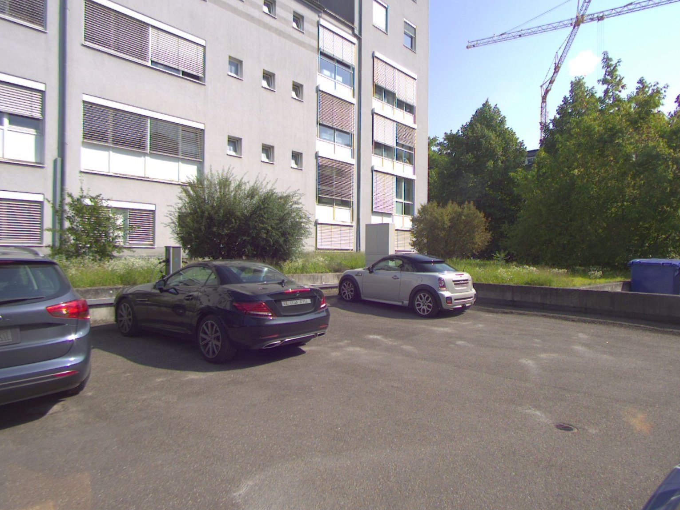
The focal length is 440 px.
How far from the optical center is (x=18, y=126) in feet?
40.1

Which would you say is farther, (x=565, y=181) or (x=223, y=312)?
(x=565, y=181)

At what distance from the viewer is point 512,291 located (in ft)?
36.6

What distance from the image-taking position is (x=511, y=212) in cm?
3439

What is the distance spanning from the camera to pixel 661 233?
60.9 ft

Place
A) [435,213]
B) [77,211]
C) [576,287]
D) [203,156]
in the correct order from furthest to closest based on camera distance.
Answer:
[435,213] → [203,156] → [77,211] → [576,287]

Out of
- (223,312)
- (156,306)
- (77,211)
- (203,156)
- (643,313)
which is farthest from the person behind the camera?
(203,156)

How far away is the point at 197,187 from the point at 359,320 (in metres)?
6.86

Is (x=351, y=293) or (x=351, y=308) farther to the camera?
(x=351, y=293)

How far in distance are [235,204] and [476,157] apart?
27.1 m

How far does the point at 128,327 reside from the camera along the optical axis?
7.33 meters

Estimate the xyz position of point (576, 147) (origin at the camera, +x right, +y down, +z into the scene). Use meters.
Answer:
(9.34, -4.08, 17.51)

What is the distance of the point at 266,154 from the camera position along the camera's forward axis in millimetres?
18883

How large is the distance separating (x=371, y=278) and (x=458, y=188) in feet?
85.2

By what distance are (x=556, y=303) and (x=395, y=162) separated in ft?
55.6

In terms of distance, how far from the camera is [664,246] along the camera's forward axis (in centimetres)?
1718

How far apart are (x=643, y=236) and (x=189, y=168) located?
17.9 metres

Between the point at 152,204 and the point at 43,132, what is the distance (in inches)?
145

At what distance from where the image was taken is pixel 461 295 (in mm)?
10024

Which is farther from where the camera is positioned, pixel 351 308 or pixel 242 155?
pixel 242 155

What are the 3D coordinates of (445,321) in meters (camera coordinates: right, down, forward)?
(2.19, 1.34, 9.23)

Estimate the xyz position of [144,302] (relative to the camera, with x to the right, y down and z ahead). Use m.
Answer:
(-3.11, 0.73, 7.00)

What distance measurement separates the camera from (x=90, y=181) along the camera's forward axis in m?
13.5
